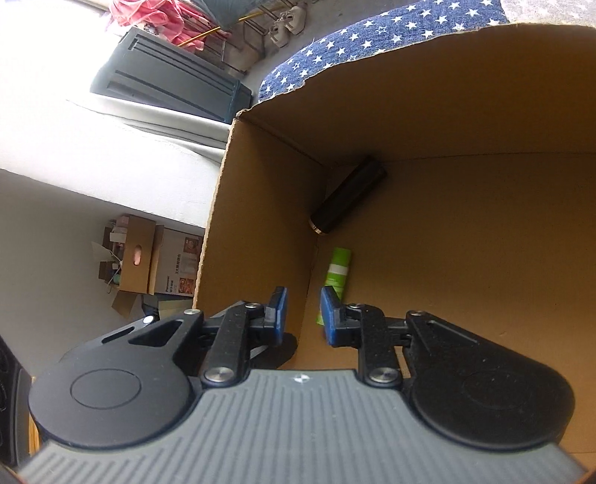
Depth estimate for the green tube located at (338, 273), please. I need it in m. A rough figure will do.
0.24 m

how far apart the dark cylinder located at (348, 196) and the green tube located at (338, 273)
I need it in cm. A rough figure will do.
7 cm

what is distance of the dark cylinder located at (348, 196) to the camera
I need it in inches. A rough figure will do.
10 in

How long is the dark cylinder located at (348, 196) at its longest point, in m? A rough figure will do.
0.09 m

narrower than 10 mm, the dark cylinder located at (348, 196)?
nope

